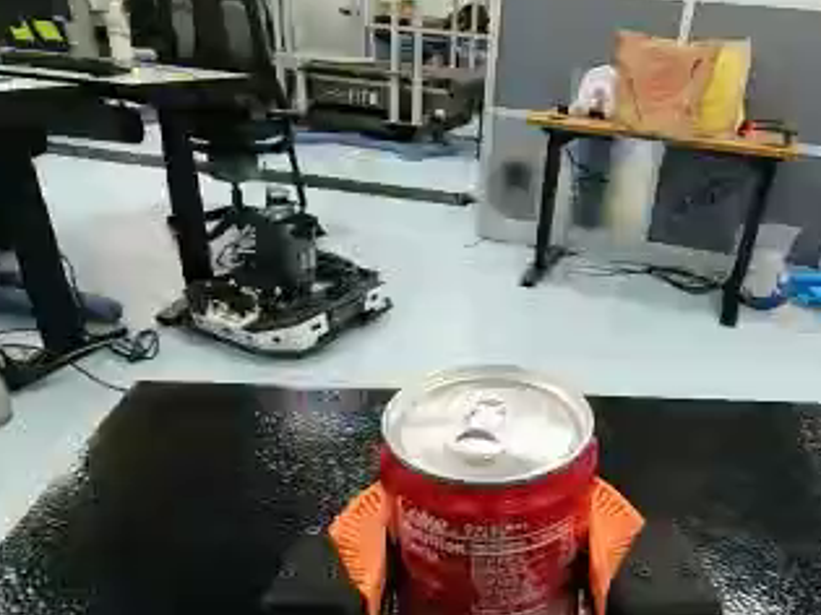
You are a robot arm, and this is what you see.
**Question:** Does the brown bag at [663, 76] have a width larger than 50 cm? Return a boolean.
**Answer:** False

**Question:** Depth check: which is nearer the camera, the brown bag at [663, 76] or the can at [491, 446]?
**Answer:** The can.

